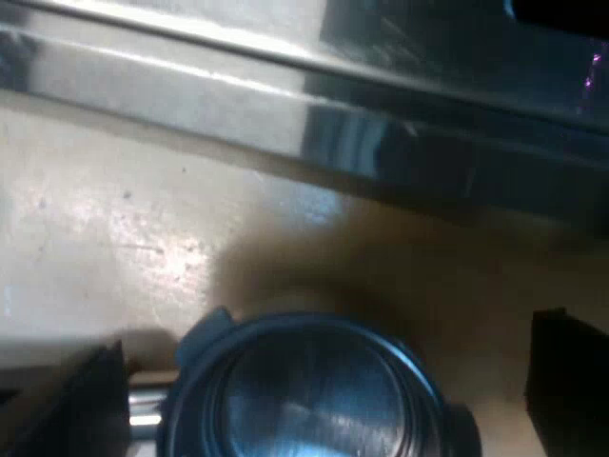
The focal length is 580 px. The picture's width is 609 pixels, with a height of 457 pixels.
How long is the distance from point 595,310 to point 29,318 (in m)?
0.15

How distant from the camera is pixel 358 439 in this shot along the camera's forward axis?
13.0cm

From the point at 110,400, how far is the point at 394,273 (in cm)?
7.2

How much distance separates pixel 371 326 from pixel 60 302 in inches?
3.69

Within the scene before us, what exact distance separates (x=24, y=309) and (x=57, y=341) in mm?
13

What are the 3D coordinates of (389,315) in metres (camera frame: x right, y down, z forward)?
(0.019, 0.019, 0.147)

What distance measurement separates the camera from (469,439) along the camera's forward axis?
11.4 cm

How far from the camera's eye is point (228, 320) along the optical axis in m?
0.12

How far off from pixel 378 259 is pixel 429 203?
0.02 metres

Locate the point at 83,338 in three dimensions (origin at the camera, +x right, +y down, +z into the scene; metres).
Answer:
(-0.063, 0.027, 0.161)

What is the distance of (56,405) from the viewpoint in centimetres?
8.4

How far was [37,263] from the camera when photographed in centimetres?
15.9

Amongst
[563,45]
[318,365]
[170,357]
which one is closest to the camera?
[563,45]

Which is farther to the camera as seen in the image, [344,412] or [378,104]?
[344,412]

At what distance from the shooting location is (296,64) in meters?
0.08

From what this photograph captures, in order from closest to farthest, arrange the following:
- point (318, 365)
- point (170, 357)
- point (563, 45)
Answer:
point (563, 45), point (318, 365), point (170, 357)

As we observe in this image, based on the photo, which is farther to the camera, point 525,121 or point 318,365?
point 318,365

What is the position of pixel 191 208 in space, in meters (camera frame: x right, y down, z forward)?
(-0.031, -0.008, 0.149)

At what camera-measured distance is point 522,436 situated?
14.7cm

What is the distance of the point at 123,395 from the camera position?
0.356ft

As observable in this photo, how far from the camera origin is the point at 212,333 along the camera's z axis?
11.5 centimetres

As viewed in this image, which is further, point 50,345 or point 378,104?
point 50,345

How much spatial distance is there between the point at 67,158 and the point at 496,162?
11.3cm
